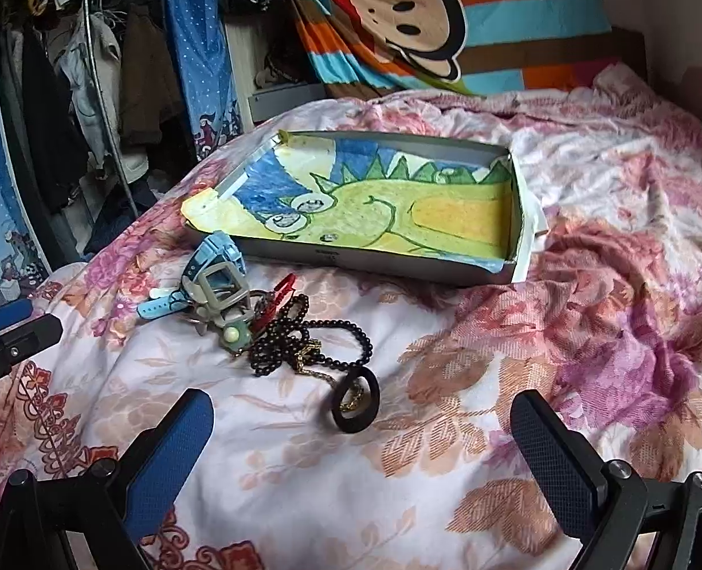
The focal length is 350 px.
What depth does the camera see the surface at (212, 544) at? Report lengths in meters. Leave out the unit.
0.124
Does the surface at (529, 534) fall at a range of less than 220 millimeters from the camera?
Yep.
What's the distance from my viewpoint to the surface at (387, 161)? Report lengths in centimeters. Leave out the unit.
46.2
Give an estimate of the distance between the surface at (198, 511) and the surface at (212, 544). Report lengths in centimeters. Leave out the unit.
1.9
